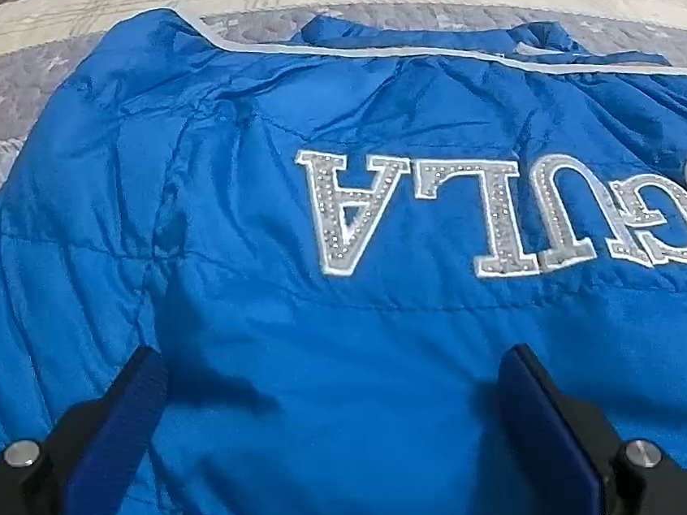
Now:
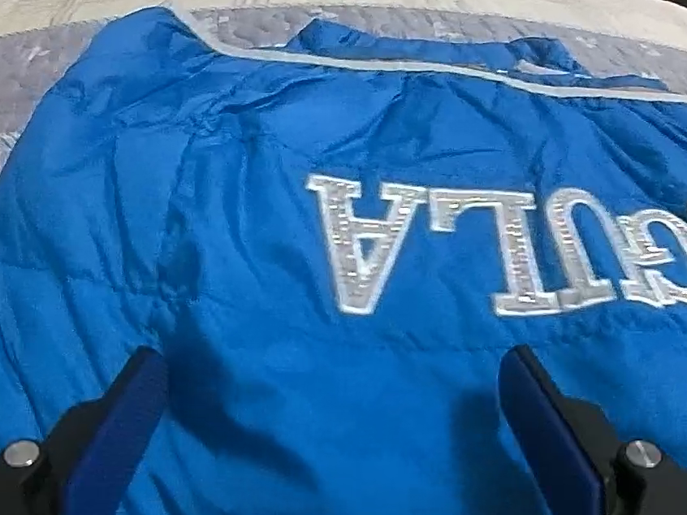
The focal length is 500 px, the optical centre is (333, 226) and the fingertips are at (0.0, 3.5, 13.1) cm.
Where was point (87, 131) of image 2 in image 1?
[94, 121]
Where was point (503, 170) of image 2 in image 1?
[490, 141]
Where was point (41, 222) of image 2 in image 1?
[49, 199]
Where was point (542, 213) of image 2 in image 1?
[526, 179]
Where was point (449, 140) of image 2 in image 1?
[437, 115]
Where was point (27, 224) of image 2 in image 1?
[37, 203]
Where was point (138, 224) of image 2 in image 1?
[136, 198]
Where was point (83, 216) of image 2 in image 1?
[87, 193]
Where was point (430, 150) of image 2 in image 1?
[418, 124]
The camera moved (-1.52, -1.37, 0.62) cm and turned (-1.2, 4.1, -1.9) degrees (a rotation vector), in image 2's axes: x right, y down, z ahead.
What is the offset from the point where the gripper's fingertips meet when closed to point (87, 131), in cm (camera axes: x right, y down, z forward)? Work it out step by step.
Match in image 1: (94, 121)
Lens distortion: large, but it has little effect on this depth
Corrected for the turn = (94, 121) rotated by (1.2, -4.1, 1.9) degrees = (51, 97)
Shift in x = 51 - 87 = -36 px
Pixels from centre = 51 - 333 = -282 px
Depth = (focal length · move right - pixels from centre · move ahead) / shift = (500 · (-1.52) - (-282) · 0.62) / (-36) = (-760 - (-174.84)) / (-36) = -585.16 / (-36) = 16.3 cm
Right of the camera ≈ -8.9 cm
Down from the camera ≈ -3.4 cm
From the fingertips = (right, down, depth) - fingertips = (-8.9, -3.4, 16.3) - (0.0, 3.5, 13.1) = (-8.9, -6.9, 3.2) cm
Between the fingers? no
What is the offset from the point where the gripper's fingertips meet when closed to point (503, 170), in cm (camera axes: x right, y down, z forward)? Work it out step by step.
Match in image 1: (490, 141)
Lens distortion: small
Corrected for the turn = (490, 141) rotated by (1.2, -4.1, 1.9) degrees = (455, 137)
Shift in x = 455 - 503 = -48 px
Pixels from centre = 455 - 333 = 122 px
Depth = (focal length · move right - pixels from centre · move ahead) / shift = (500 · (-1.52) - 122 · 0.62) / (-48) = (-760 - 75.64) / (-48) = -835.64 / (-48) = 17.4 cm
Right of the camera ≈ 6.2 cm
Down from the camera ≈ -2.0 cm
From the fingertips = (right, down, depth) - fingertips = (6.2, -2.0, 17.4) - (0.0, 3.5, 13.1) = (6.2, -5.5, 4.3) cm
Between the fingers? no
